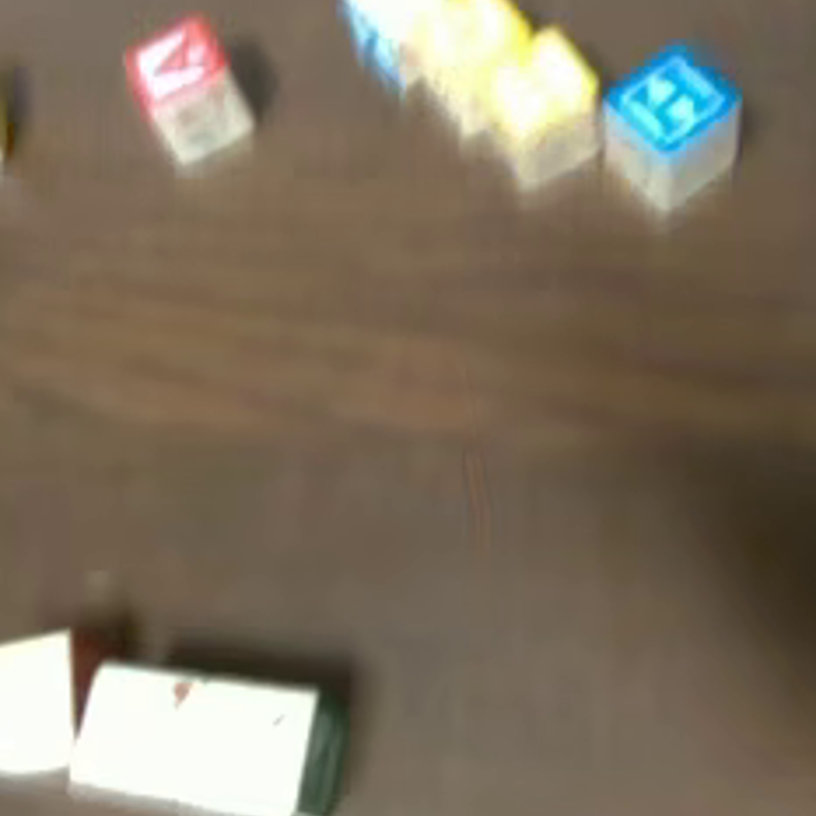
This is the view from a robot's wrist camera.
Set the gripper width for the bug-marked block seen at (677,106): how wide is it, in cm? ~4.1 centimeters
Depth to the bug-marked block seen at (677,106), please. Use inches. ~13.1 inches
